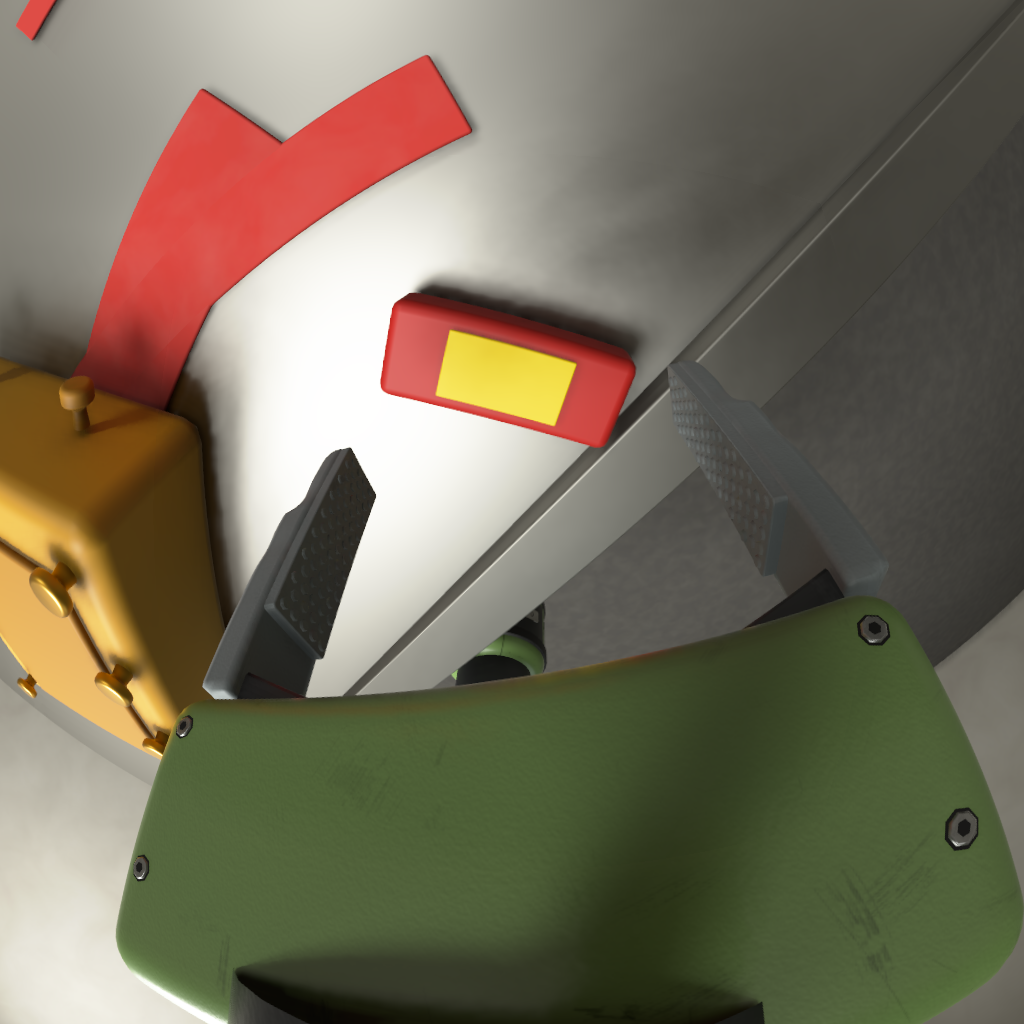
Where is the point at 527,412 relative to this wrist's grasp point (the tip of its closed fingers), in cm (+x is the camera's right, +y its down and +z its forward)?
(0.8, -2.2, 7.1)

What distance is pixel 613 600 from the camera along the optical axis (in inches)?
55.73

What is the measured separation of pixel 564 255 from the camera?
19.7 cm

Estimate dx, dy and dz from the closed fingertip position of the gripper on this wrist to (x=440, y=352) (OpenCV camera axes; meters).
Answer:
(-0.033, -0.048, 0.056)

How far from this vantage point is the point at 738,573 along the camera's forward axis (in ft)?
4.37

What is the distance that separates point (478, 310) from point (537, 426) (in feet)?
0.21

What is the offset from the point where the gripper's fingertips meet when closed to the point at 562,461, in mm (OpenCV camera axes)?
(30, -4, 123)

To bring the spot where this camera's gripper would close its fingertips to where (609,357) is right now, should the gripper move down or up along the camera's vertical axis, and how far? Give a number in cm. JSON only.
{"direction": "up", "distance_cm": 4.6}

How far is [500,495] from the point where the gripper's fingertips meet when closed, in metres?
0.14

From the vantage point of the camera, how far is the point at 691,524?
1.22 meters

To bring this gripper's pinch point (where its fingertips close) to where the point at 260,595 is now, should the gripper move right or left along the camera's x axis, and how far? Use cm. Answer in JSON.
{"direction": "left", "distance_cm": 5.8}

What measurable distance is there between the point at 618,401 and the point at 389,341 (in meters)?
0.11

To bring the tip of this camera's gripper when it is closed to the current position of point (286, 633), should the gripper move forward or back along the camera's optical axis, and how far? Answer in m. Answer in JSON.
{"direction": "back", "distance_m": 0.047}

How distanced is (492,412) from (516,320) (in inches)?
1.83

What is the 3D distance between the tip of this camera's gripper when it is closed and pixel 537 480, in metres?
0.13

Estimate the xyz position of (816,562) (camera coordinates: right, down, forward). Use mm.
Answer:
(53, 9, 67)

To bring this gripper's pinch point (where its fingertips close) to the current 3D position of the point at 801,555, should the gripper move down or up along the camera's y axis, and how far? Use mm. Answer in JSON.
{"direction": "down", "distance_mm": 33}

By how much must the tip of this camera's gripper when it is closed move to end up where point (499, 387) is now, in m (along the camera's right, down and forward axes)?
(-0.005, -0.033, 0.064)

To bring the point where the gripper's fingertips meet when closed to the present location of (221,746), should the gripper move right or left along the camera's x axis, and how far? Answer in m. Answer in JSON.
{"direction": "left", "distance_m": 0.040}

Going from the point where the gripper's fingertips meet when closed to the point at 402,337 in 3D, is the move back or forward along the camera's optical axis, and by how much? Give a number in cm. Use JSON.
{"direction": "forward", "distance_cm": 5.2}
